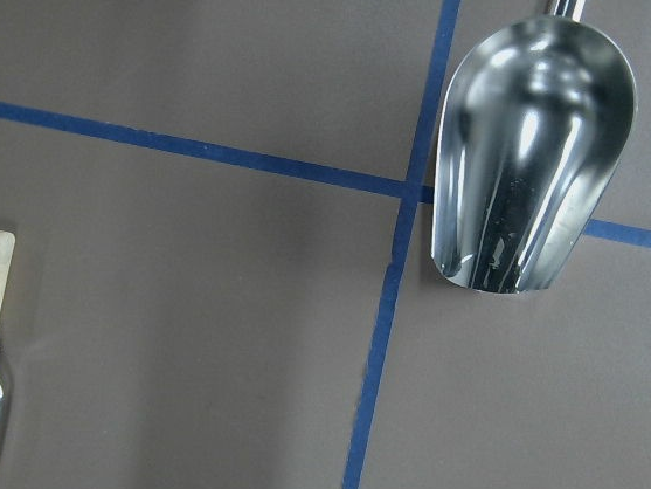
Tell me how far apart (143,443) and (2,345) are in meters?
0.106

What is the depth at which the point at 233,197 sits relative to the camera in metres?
0.326

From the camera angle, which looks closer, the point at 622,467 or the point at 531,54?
the point at 531,54

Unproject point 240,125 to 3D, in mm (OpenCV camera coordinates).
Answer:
(-51, -72, 327)

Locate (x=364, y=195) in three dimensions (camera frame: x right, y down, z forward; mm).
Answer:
(23, -29, 323)

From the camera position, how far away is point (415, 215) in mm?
321

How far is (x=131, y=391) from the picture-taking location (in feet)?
1.074

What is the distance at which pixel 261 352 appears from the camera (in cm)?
32.5

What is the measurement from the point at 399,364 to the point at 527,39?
19.1 cm

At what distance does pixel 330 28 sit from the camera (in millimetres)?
325

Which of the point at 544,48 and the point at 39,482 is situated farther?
the point at 39,482

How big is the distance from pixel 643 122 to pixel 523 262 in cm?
11.2

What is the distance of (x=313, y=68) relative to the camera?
1.067ft

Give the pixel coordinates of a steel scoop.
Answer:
(530, 158)

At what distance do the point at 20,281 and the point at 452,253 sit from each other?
0.261 meters

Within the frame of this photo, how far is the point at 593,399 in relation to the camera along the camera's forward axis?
31.6 cm

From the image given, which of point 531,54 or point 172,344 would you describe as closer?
point 531,54

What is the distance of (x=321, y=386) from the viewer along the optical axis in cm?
32.3
